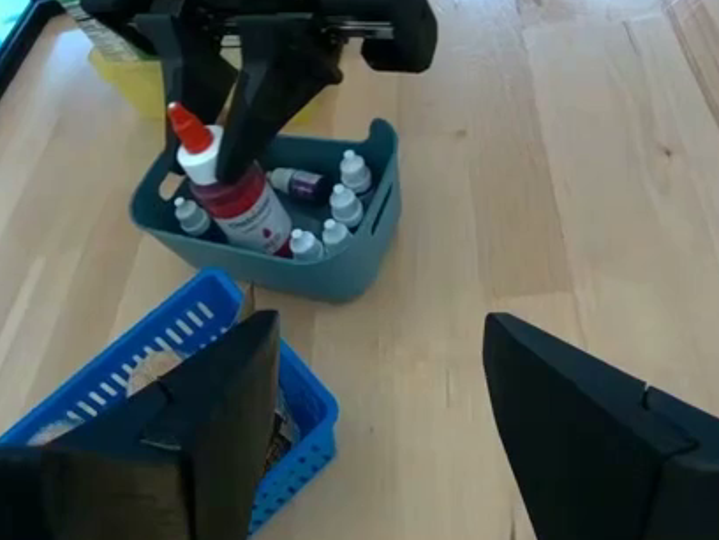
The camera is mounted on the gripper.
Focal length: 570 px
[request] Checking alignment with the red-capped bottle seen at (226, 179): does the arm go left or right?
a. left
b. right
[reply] a.
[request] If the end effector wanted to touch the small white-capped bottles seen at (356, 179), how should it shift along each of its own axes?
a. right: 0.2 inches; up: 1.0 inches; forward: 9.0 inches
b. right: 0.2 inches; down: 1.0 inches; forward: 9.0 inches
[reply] b.
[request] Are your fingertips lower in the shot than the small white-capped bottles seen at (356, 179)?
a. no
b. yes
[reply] b.
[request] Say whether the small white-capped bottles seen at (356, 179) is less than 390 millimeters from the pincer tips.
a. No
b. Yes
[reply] b.
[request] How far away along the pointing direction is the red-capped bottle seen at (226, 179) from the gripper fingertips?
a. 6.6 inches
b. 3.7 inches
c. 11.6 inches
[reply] a.
